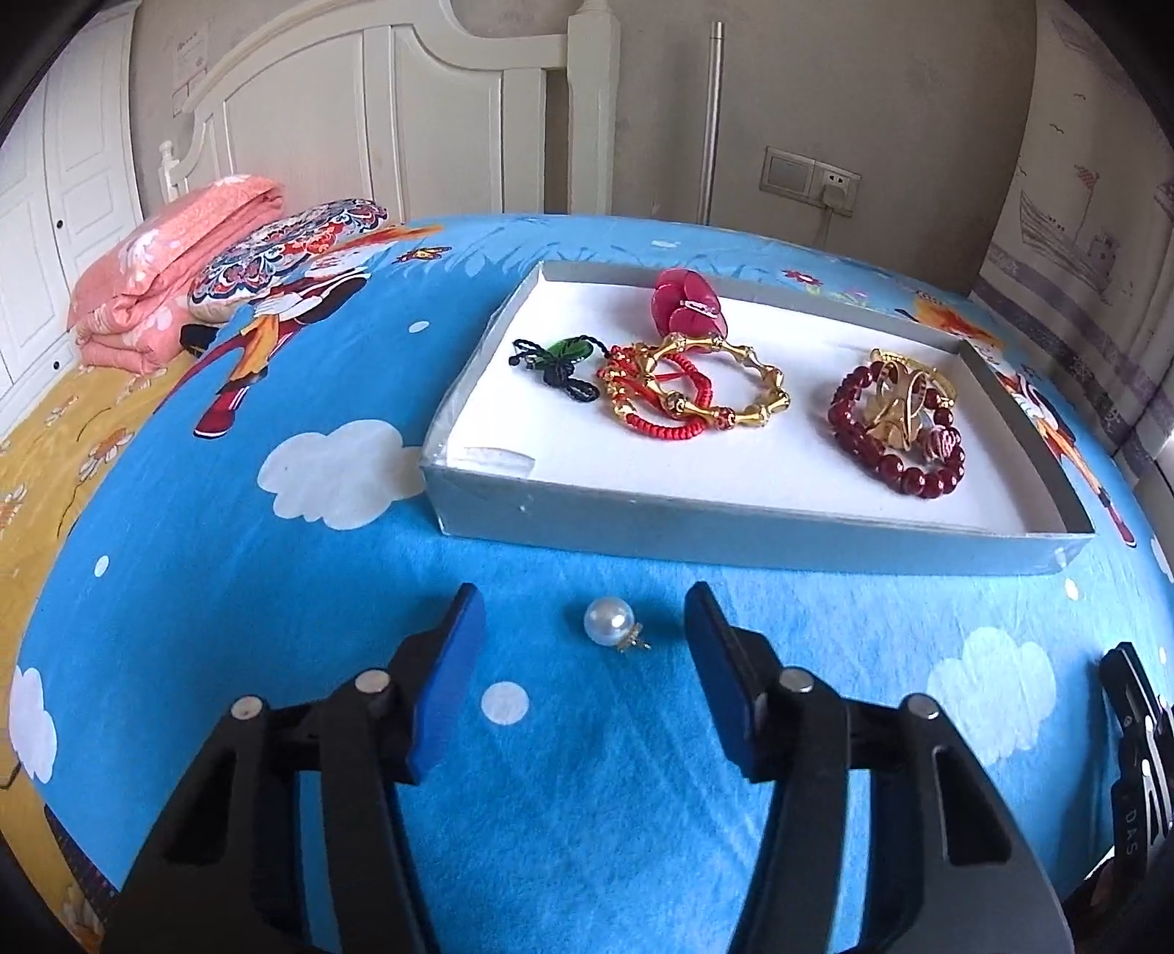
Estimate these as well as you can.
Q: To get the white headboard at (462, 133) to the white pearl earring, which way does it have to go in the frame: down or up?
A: down
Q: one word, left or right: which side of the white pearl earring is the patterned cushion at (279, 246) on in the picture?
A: left
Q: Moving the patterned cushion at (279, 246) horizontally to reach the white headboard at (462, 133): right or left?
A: right
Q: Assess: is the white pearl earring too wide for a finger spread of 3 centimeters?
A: no
